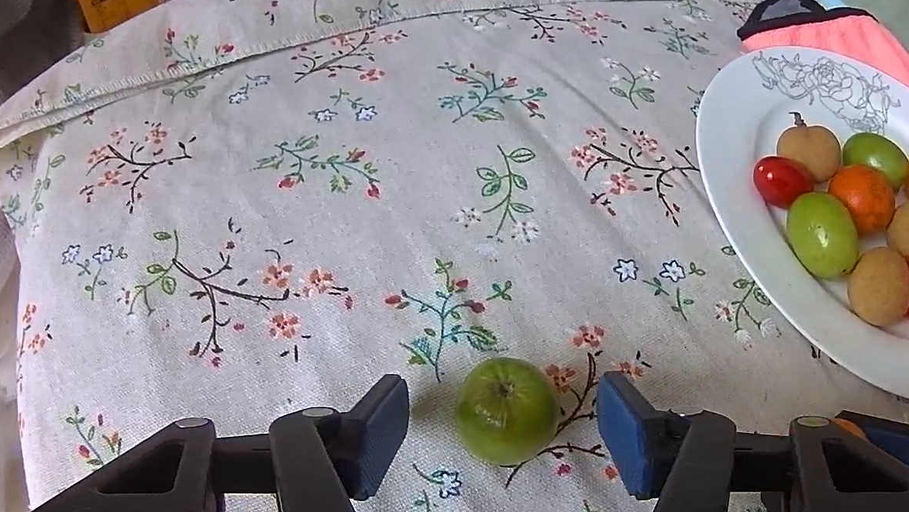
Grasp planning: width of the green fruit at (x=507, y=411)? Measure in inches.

Approximately 1.1 in.

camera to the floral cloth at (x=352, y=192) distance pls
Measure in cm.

Approximately 21.5 cm.

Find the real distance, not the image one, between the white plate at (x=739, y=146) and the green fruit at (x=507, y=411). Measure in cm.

Approximately 16.2 cm.

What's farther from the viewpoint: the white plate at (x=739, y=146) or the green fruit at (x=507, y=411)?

The white plate.

